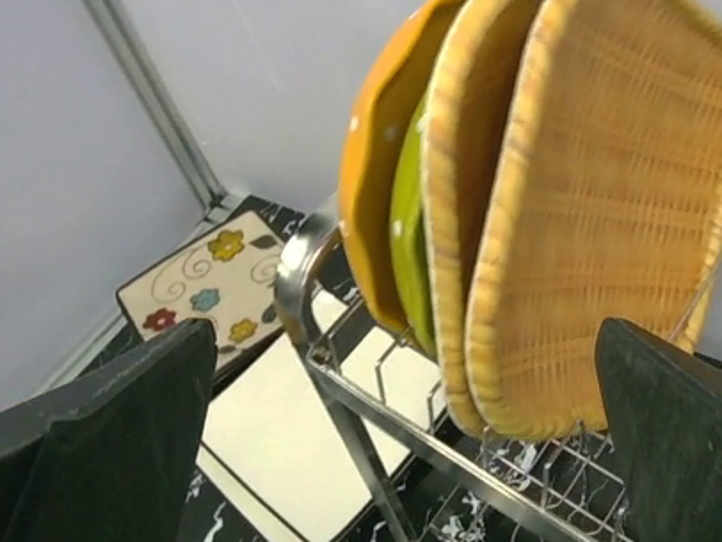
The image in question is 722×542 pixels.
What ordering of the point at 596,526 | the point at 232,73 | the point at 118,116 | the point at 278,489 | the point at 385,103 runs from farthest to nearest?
the point at 118,116
the point at 232,73
the point at 278,489
the point at 596,526
the point at 385,103

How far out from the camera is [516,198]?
234mm

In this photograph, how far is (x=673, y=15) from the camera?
0.286 meters

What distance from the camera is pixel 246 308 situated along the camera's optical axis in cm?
85.3

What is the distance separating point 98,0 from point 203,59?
13.7 centimetres

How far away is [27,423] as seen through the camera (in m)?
0.092

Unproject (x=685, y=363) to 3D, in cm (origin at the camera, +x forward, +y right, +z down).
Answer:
(10.8, 5.2, 1.5)

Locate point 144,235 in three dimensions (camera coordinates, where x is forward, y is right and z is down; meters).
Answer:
(0.996, -0.300, -0.051)

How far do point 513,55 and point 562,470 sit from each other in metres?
0.510

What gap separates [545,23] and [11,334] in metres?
0.832

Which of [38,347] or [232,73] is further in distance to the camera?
[38,347]

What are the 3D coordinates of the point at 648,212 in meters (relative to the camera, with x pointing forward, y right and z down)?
(0.334, 0.142, -0.029)

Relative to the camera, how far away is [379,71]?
0.286m

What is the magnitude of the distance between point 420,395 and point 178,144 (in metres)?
0.511

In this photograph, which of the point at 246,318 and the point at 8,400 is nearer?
the point at 246,318

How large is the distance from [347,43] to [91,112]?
0.384 meters

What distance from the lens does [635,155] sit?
317 mm

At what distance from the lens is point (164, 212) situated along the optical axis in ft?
3.308

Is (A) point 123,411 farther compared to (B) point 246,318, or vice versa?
(B) point 246,318

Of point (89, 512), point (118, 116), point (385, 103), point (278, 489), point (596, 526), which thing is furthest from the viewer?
point (118, 116)

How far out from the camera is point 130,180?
0.947m

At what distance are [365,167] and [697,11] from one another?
0.164 m

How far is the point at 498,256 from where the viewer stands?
23.6cm
